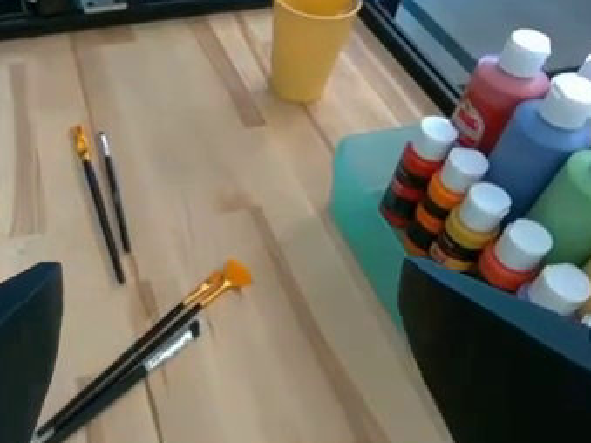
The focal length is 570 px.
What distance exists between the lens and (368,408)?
1.305 ft

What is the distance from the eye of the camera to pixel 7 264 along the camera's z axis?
0.408 metres

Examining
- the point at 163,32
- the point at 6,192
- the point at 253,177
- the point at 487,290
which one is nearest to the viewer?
the point at 487,290

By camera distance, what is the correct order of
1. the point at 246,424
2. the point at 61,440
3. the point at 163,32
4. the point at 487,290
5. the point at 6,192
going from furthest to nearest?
the point at 163,32 > the point at 6,192 > the point at 246,424 > the point at 61,440 > the point at 487,290

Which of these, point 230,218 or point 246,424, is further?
point 230,218

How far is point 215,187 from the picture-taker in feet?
1.626

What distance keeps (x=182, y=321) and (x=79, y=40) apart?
1.212 ft

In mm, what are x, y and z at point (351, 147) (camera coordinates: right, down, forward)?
(42, -59, 463)

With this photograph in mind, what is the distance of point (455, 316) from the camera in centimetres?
9.7

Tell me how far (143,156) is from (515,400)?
458 mm

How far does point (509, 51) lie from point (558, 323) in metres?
0.368

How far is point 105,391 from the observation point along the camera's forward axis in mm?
363

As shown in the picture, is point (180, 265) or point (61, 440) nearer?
point (61, 440)

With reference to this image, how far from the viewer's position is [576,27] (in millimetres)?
2485

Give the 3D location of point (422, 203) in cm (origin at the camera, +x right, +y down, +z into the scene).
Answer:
(9.3, -1.5, 45.3)

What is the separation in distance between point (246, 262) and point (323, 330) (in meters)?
0.078

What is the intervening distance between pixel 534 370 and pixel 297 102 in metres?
0.527

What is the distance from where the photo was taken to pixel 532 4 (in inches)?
100.91

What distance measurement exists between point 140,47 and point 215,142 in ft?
0.557

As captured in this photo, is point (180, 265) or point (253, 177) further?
point (253, 177)

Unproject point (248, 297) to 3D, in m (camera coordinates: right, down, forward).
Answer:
(-0.037, 0.057, 0.432)

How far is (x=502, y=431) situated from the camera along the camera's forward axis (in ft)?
0.289

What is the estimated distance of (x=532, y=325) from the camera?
0.282ft
